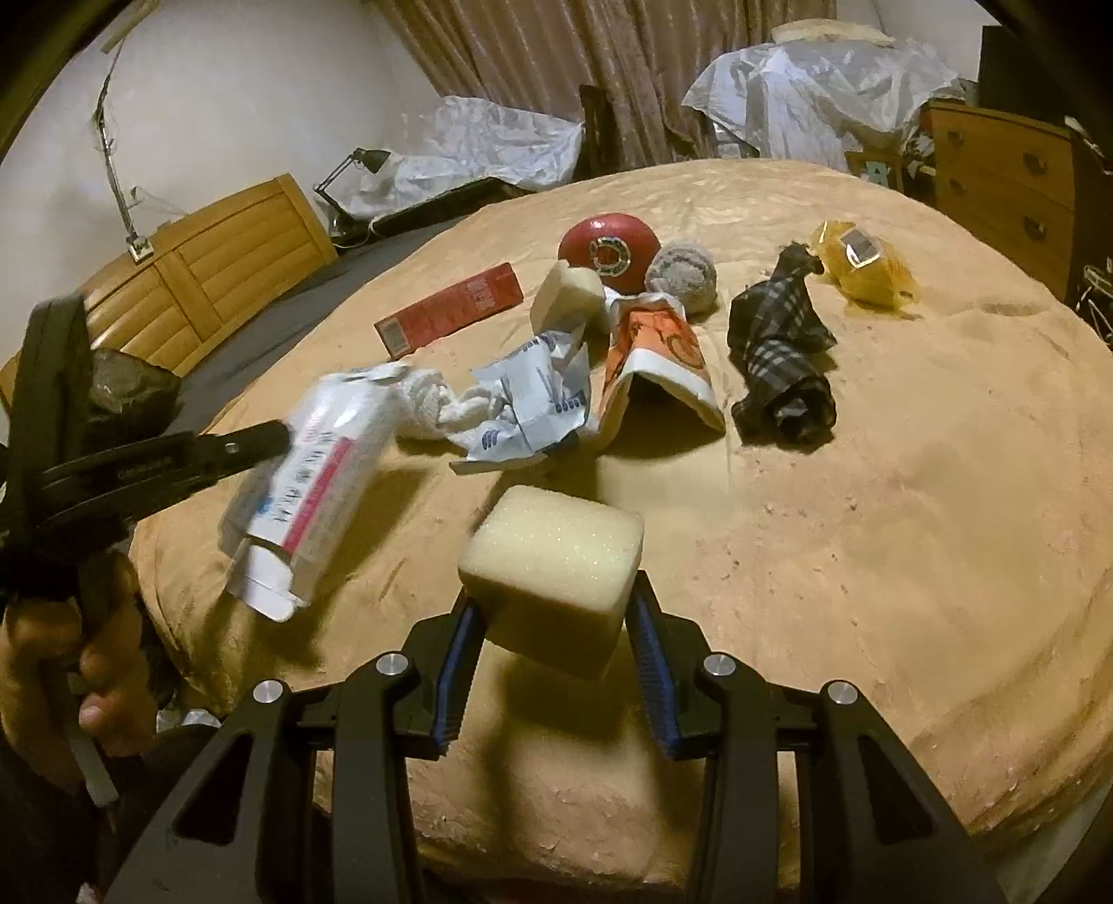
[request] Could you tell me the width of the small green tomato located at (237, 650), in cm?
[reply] I don't see any small green tomato in this image.
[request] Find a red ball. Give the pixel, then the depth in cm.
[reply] (613, 251), 27.6cm
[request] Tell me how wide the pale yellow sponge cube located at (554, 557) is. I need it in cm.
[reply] about 4.0cm
